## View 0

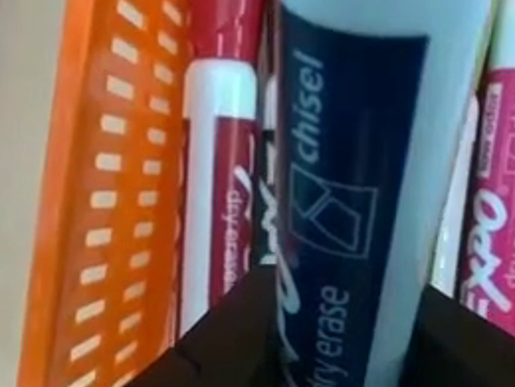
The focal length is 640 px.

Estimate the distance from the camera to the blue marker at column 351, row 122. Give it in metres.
0.053 m
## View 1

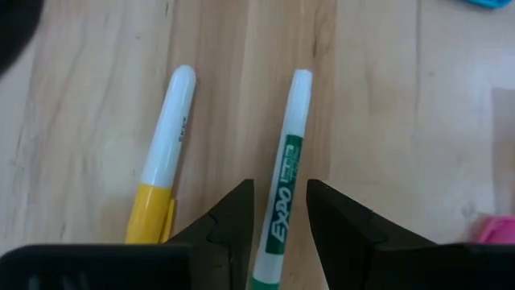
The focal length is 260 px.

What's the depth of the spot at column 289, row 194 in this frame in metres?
0.108 m
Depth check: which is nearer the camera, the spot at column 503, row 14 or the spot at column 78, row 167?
the spot at column 78, row 167
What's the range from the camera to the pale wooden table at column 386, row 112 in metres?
0.126 m
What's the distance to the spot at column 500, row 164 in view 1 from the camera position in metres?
0.131 m
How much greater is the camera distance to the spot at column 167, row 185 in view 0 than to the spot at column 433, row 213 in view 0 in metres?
0.085 m
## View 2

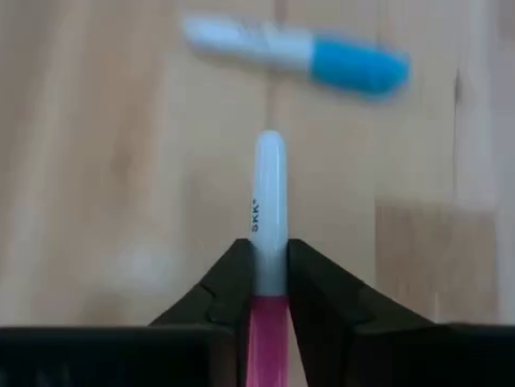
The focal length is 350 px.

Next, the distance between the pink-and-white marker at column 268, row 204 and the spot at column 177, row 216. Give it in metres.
0.036 m
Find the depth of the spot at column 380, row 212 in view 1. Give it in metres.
0.121 m
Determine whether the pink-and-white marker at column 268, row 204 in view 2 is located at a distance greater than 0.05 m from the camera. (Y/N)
Y
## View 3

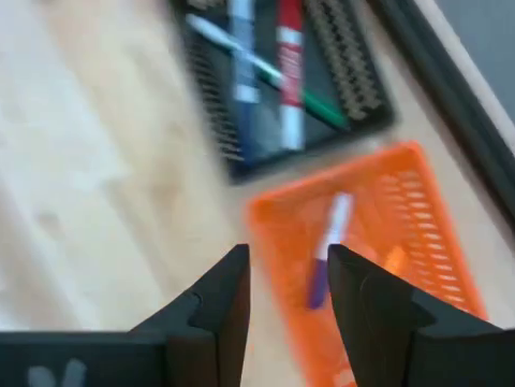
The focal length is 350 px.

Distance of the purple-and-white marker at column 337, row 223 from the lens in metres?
0.256 m
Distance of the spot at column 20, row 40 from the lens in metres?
0.273 m
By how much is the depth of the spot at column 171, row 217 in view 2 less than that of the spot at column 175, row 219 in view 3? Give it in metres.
0.139 m
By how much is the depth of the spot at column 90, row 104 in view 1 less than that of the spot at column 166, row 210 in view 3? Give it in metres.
0.156 m
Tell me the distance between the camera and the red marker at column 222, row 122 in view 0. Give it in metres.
0.140 m
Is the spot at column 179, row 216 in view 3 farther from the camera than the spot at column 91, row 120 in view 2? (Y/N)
Y
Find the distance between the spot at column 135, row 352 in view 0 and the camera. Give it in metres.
0.141 m
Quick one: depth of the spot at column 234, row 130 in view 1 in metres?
0.116 m
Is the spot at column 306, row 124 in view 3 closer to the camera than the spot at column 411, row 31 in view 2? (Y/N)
N
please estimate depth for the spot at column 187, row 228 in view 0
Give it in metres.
0.141 m
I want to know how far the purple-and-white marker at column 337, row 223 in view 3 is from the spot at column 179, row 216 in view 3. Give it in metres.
0.118 m
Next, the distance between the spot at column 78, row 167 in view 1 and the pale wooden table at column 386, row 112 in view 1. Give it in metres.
0.140 m
